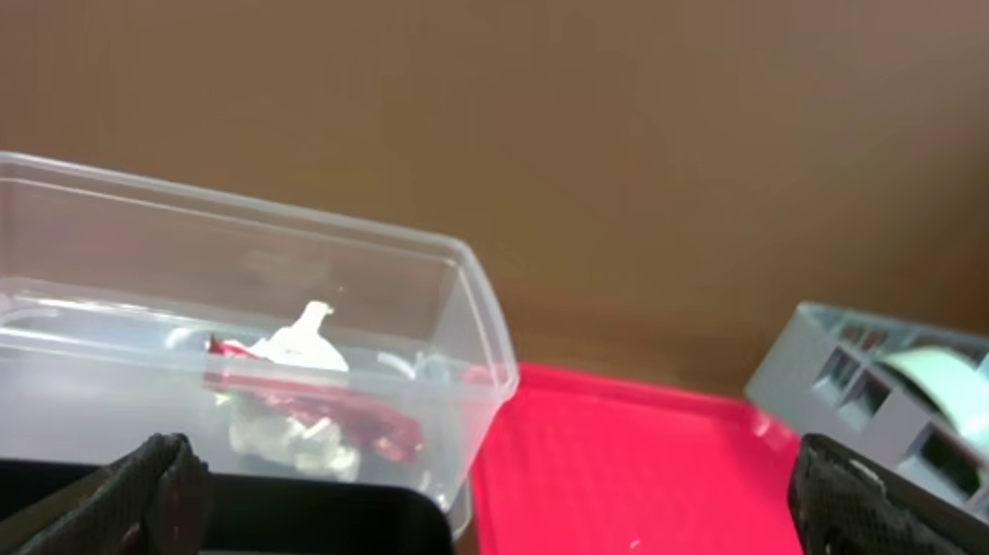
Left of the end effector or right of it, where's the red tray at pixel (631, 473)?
right
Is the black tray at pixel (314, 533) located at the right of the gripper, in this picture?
no
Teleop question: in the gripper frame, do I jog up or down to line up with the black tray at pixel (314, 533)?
down
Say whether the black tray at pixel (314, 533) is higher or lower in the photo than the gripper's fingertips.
lower
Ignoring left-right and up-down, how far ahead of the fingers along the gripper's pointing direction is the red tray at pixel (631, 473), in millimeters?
245 mm
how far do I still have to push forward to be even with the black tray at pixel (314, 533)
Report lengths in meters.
0.13 m
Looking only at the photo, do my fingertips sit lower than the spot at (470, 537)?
no
